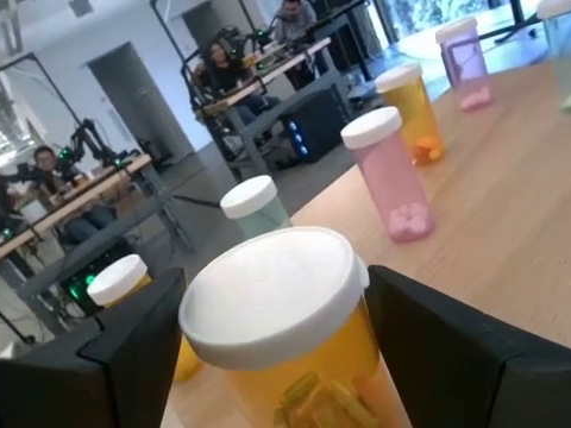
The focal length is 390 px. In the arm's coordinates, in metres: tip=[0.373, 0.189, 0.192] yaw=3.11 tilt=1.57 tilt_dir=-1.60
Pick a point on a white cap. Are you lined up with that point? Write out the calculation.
White cap: at (271, 299)
Where the gripper would land, going straight down: (275, 284)
Error right in the picture: about 0.001 m
Error up in the picture: about -0.018 m
Picture right, in the arm's axes = (cos(yaw), sin(yaw)) = (cos(3.11), sin(3.11)) = (-1.000, 0.032)
Picture up, in the arm's axes = (-sin(yaw), cos(yaw)) = (-0.032, -1.000)
Move = error right * picture right + error up * picture up = 0.001 * (-1.000, 0.032) + (-0.018) * (-0.032, -1.000) = (0.000, 0.018) m
New position = tip + move = (0.373, 0.189) + (0.000, 0.018) = (0.373, 0.207) m
Distance to move = sqrt(0.000^2 + 0.018^2) = 0.018 m
Lined up (within 0.02 m)? 0.018 < 0.02, so yes
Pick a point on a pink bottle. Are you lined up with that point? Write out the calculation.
Pink bottle: at (371, 136)
Where the gripper would land, going straight down: (275, 284)
Error right in the picture: about 0.058 m
Error up in the picture: about 0.080 m
Picture right, in the arm's axes = (cos(yaw), sin(yaw)) = (cos(3.11), sin(3.11)) = (-1.000, 0.032)
Picture up, in the arm's axes = (-sin(yaw), cos(yaw)) = (-0.032, -1.000)
Move = error right * picture right + error up * picture up = 0.058 * (-1.000, 0.032) + 0.080 * (-0.032, -1.000) = (-0.061, -0.078) m
New position = tip + move = (0.373, 0.189) + (-0.061, -0.078) = (0.312, 0.111) m
Distance to move = sqrt((-0.061)^2 + (-0.078)^2) = 0.099 m
Lined up (within 0.02 m)? 0.099 >= 0.02, so no
